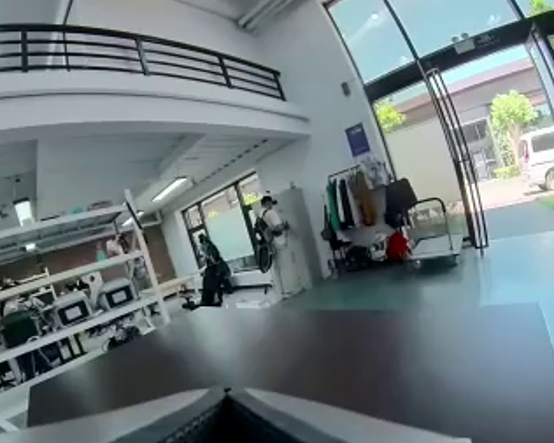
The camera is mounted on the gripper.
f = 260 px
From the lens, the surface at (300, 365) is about 20.8 in away.
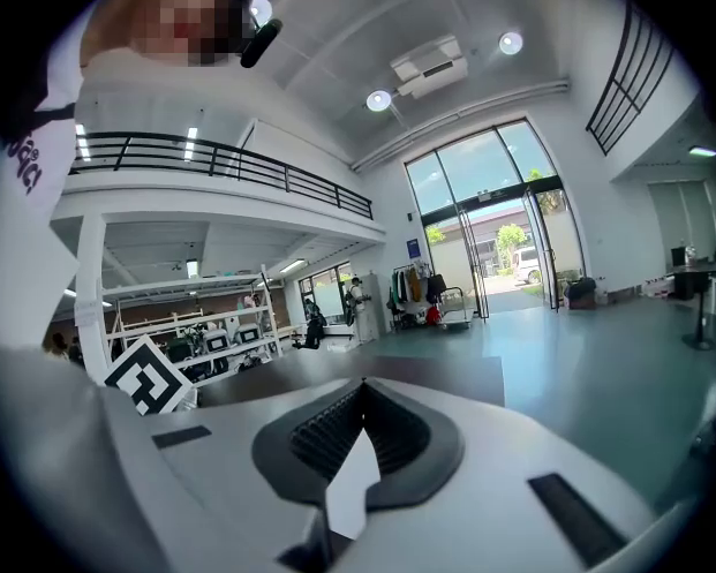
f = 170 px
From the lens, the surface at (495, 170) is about 111.0 in away.
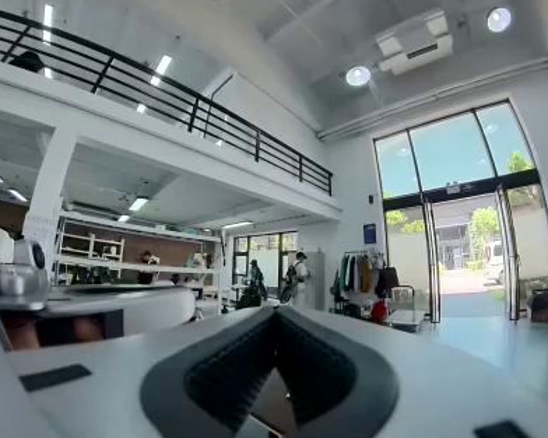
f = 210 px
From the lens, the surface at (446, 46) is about 97.0 in away.
